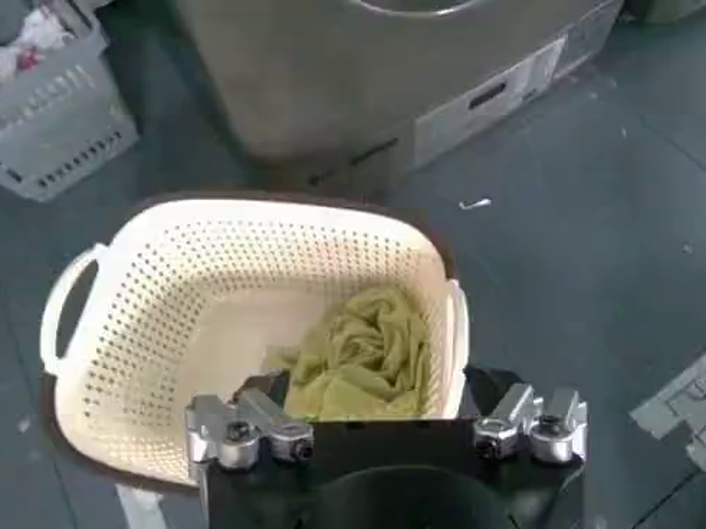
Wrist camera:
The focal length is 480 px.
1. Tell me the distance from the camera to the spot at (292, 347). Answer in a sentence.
The spot at (292, 347) sits about 63.8 cm away.
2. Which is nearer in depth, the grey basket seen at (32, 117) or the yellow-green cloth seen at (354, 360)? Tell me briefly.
Should be the yellow-green cloth.
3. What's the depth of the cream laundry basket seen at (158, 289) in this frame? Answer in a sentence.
Its depth is about 58.2 cm.
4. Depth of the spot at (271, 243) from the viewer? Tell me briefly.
Roughly 57.0 cm.
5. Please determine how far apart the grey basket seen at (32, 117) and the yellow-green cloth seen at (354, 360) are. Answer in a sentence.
I'd say 53.6 cm.
